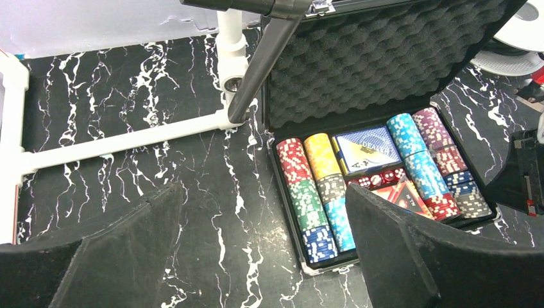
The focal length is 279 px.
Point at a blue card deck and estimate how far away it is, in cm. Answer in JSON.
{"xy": [367, 147], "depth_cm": 42.8}
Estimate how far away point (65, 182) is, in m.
0.435
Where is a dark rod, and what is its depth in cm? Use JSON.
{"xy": [256, 70], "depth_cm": 26.7}
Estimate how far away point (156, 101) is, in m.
0.494
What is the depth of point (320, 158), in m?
0.408
